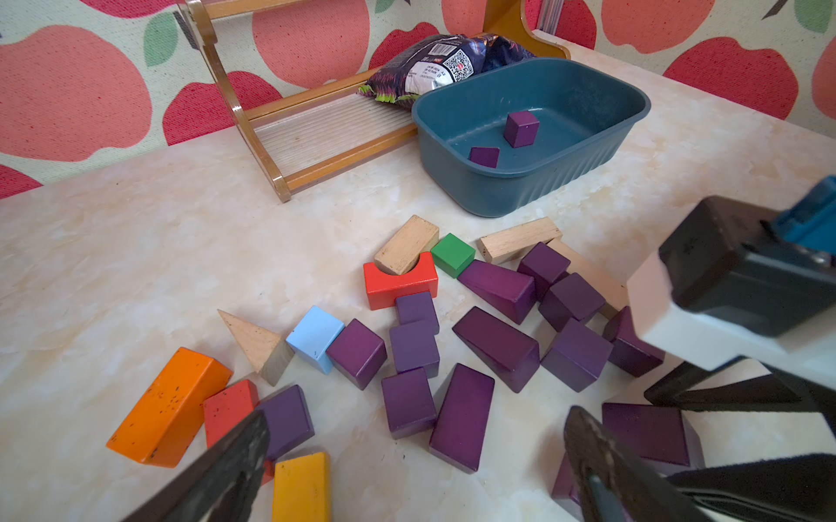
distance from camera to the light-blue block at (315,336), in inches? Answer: 8.0 in
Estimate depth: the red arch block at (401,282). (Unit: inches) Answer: 9.1 in
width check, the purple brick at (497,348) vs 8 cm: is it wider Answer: no
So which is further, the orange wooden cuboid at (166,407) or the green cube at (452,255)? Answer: the green cube
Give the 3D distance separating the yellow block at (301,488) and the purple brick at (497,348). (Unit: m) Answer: 0.144 m
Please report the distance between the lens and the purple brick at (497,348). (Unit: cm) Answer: 20.9 cm
